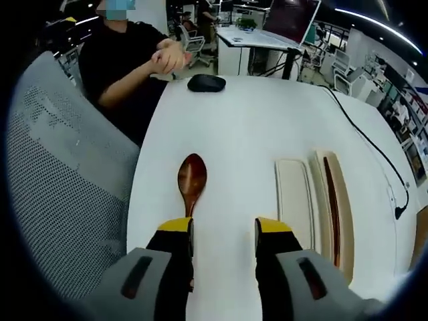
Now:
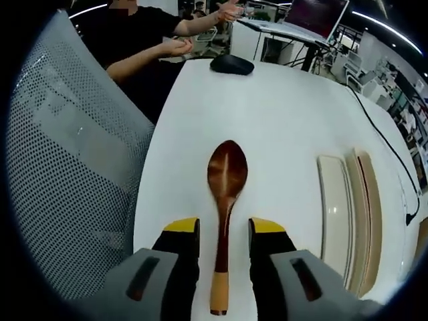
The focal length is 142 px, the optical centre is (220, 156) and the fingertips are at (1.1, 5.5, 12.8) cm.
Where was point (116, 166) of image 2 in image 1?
[111, 178]
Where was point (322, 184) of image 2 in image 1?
[278, 186]
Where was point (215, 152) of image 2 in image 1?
[183, 163]
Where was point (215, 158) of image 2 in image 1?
[183, 167]
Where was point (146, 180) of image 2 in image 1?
[134, 189]
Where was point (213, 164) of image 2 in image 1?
[181, 172]
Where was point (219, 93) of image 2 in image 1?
[193, 111]
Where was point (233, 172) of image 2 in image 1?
[195, 178]
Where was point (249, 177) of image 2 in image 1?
[208, 182]
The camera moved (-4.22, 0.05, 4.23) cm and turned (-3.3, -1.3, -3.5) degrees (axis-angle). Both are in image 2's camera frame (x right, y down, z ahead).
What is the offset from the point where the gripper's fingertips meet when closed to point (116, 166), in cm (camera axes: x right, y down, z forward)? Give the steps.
Match in image 1: (111, 178)
Lens distortion: too large to triangulate
Depth ≈ 13.6 cm
Right of the camera ≈ -12.5 cm
Down from the camera ≈ 1.3 cm
From the fingertips = (right, down, depth) - fingertips = (-12.5, 1.3, 13.6) - (1.1, 5.5, 12.8) = (-13.6, -4.2, 0.8) cm
Would closing now pinch that exact spot? no
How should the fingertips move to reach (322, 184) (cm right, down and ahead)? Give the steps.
Match in image 1: (278, 186)
Lens distortion: too large to triangulate
Depth ≈ 13.9 cm
Right of the camera ≈ 12.4 cm
Down from the camera ≈ 3.5 cm
From the fingertips = (right, down, depth) - fingertips = (12.4, 3.5, 13.9) - (1.1, 5.5, 12.8) = (11.3, -2.0, 1.1) cm
Would closing now pinch that exact spot? no
